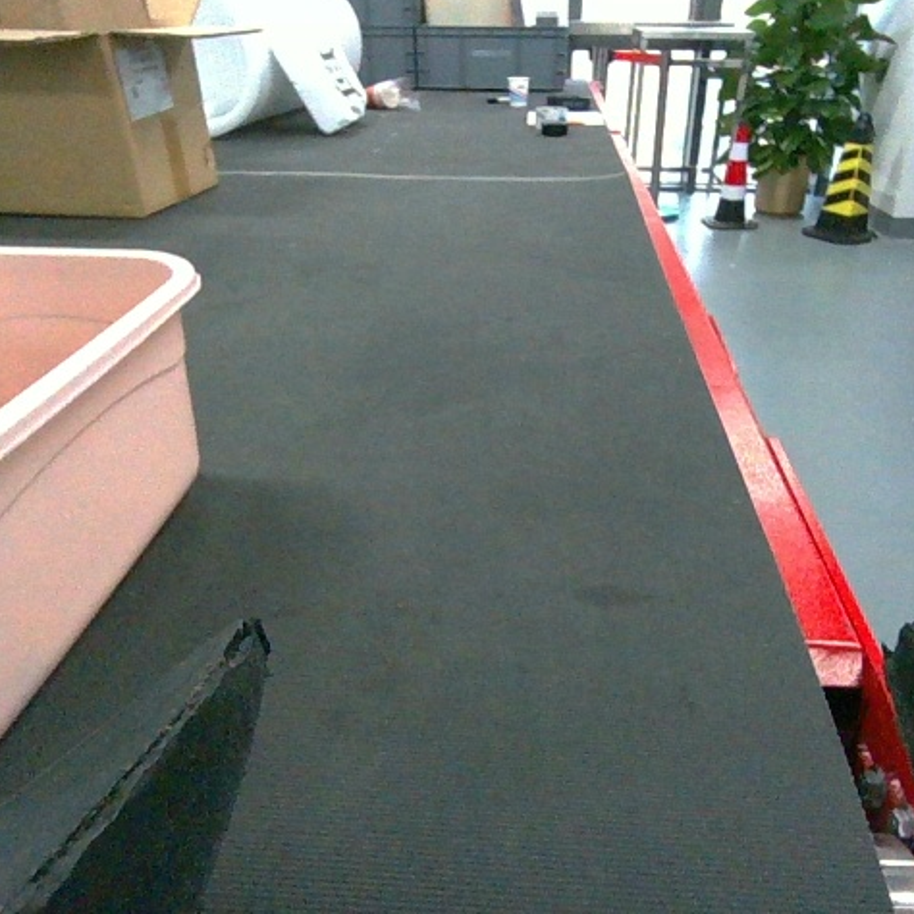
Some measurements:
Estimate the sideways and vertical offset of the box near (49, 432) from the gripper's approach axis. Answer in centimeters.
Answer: Left: 20.5 cm, down: 8.1 cm.
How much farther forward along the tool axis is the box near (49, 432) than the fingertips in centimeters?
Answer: 21.2 cm.
